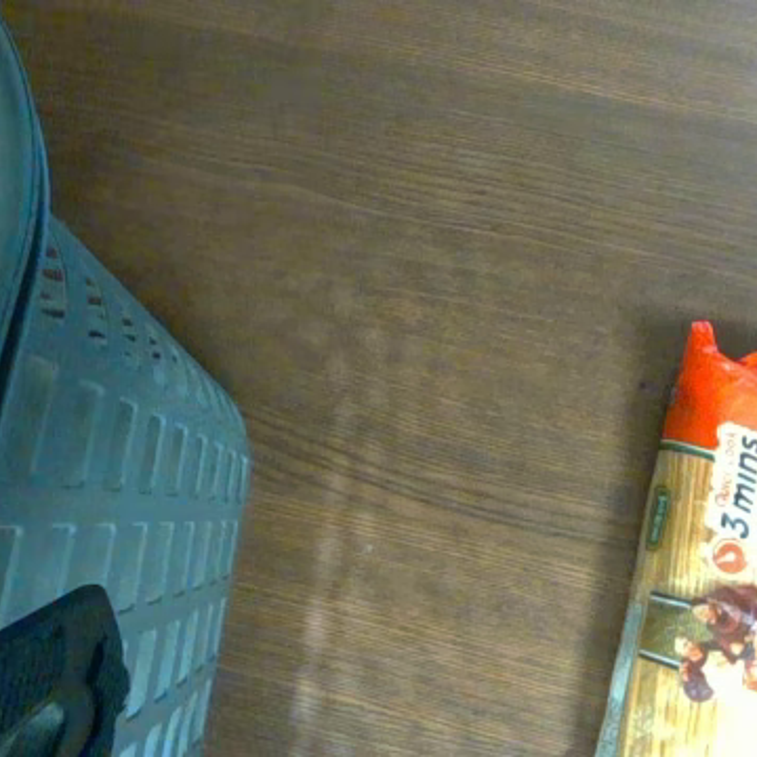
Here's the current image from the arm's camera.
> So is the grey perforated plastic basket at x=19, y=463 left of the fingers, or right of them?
left
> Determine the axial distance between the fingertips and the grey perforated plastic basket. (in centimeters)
5.5
